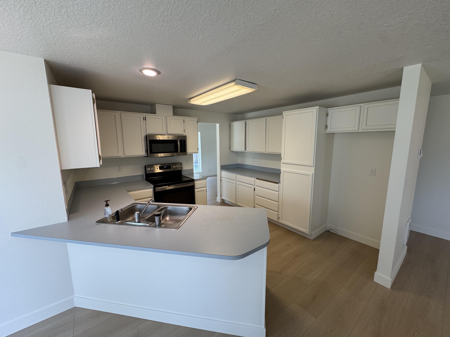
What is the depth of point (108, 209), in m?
1.702
